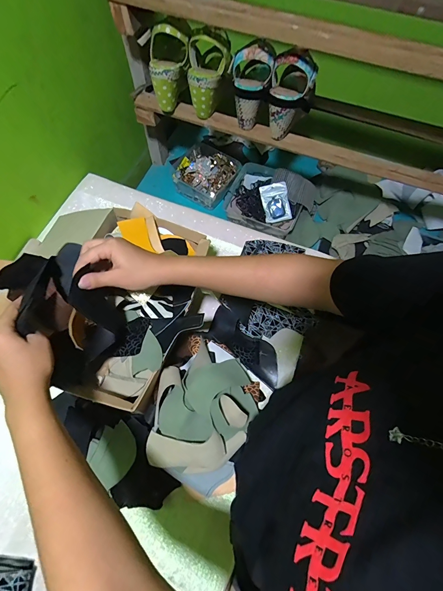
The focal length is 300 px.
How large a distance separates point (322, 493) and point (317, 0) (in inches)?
28.75

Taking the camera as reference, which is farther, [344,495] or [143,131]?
[143,131]

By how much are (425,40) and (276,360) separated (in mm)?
624

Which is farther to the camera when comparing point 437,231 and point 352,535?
point 437,231

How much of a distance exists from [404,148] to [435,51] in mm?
466

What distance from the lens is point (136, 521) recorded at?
456mm

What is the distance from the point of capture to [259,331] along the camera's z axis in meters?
0.58

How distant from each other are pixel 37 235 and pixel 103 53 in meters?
0.41

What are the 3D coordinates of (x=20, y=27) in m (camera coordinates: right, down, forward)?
(-0.314, -0.418, 0.462)

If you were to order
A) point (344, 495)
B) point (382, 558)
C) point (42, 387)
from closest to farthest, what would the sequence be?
point (382, 558), point (344, 495), point (42, 387)

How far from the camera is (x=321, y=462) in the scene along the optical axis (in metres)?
0.21

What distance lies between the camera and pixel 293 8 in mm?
569

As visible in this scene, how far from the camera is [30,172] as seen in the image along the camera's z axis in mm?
567

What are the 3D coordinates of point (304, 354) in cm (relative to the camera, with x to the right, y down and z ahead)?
(37.6, 26.6, 133.2)

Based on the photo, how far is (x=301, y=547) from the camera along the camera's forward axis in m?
0.18

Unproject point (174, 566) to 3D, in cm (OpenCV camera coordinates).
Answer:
(-7.1, 40.3, 43.9)

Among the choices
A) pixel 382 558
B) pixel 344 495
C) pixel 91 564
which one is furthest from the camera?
pixel 91 564

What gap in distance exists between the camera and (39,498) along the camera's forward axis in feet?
0.82

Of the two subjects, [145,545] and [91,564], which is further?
[145,545]

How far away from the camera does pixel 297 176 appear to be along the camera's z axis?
803 mm

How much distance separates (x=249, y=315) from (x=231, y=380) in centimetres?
15.3

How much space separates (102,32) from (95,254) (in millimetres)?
542

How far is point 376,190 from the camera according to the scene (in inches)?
31.98
